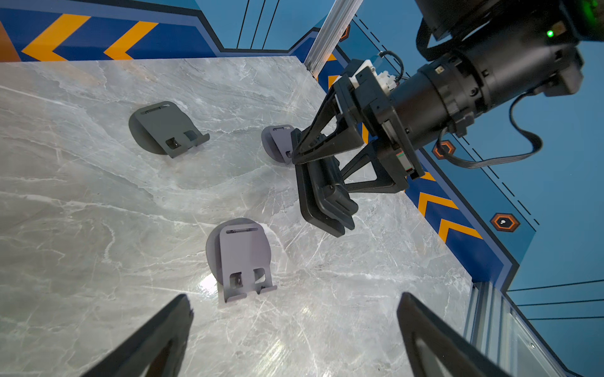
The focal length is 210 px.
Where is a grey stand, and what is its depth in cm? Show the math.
Position in the image: (237, 248)
Endpoints: (209, 266), (270, 250)
Size in pixels = √((270 − 209)² + (266 − 250)²) = 63 px
Actual size ≈ 7.4 cm
Depth = focal length × actual size ÷ size in pixels = 210 × 7.4 ÷ 63 = 24.7 cm
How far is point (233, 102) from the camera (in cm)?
39.7
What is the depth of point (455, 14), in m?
0.152
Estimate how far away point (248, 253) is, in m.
0.263
